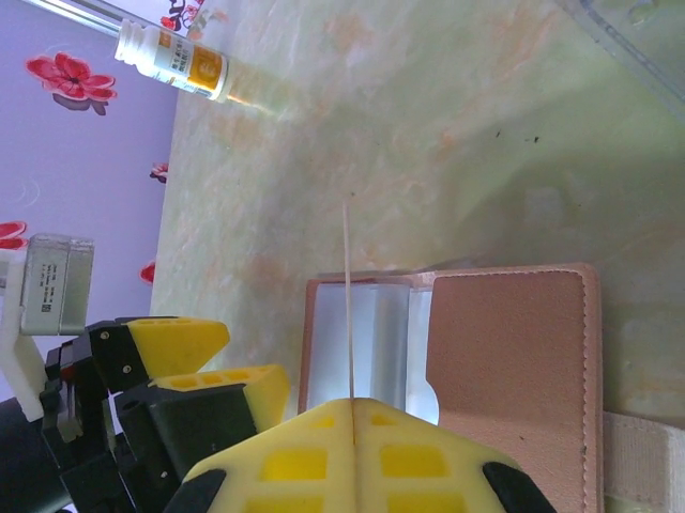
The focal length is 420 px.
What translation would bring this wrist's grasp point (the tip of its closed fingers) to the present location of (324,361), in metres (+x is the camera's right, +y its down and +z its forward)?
(-0.012, 0.018, 0.123)

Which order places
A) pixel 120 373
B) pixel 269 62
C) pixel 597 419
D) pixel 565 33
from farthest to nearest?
pixel 269 62
pixel 120 373
pixel 565 33
pixel 597 419

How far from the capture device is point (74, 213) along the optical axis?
63.2 centimetres

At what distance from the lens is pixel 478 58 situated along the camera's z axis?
173mm

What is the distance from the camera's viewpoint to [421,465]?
0.07m

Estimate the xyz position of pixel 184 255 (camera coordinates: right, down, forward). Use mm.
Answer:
(-191, -1, 494)

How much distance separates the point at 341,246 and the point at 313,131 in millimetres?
94

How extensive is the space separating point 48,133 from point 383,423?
746 millimetres

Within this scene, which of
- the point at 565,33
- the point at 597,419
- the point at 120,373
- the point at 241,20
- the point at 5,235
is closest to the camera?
the point at 597,419

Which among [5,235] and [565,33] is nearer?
[565,33]

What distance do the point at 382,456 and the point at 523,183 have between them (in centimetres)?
11.5

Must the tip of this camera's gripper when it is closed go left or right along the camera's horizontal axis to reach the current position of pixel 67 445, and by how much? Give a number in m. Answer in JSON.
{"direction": "left", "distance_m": 0.111}

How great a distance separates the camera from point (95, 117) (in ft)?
2.18

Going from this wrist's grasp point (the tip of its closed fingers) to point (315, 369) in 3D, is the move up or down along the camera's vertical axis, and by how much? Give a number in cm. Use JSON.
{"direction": "down", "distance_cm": 2.4}

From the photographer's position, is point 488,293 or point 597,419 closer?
point 597,419

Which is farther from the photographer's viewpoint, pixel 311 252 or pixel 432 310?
pixel 311 252

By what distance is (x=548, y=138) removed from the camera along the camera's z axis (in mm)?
142

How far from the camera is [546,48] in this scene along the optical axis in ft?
0.49

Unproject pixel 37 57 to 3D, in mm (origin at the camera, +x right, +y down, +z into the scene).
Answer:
(-469, -306, 629)

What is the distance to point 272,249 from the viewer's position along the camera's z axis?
0.30 metres

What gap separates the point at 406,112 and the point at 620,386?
148mm

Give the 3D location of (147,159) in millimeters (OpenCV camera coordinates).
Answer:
(-336, -165, 702)

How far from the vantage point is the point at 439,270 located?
16.4 cm

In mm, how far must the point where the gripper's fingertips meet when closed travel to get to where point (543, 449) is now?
72

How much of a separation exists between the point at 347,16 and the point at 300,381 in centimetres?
23.0

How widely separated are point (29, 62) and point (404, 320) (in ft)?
2.43

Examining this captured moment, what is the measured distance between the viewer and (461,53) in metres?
0.18
